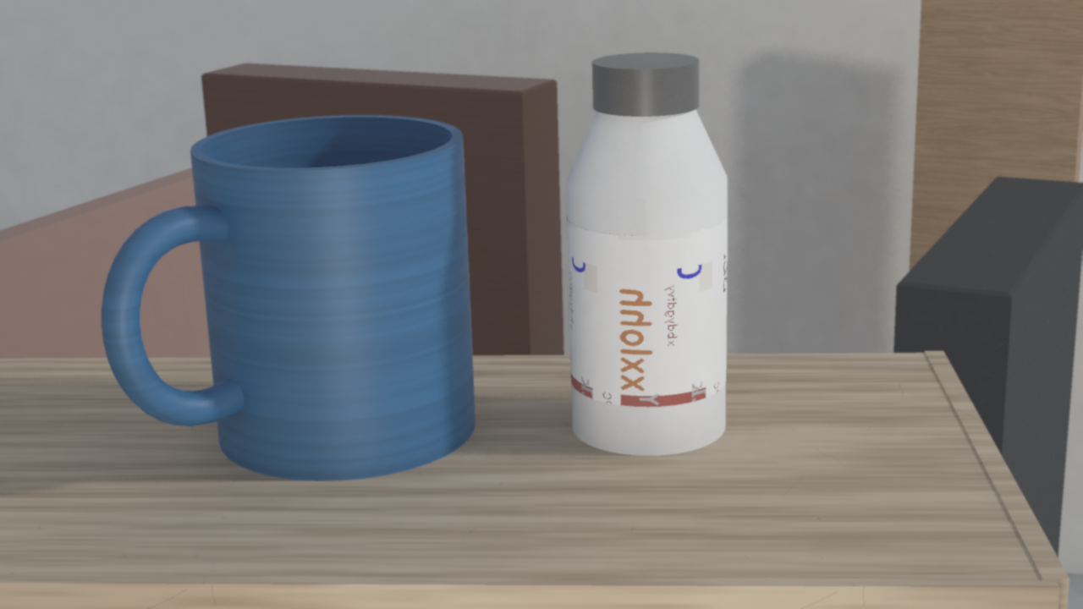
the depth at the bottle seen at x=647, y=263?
about 42.8 cm
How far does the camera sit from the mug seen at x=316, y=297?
about 41.8 cm
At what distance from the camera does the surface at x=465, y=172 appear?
about 243.7 cm
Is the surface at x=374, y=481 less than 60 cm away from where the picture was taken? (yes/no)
yes
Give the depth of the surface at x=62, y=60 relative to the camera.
about 344.1 cm
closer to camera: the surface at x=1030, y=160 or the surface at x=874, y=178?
the surface at x=1030, y=160
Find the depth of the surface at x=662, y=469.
about 43.6 cm
